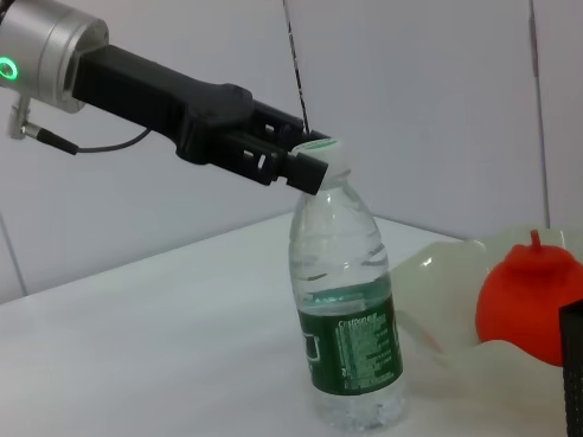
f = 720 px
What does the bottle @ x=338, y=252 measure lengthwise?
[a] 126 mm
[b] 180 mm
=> [b]
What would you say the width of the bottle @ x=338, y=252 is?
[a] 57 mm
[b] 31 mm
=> [a]
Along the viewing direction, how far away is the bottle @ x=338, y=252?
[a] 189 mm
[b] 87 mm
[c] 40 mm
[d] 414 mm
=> [d]
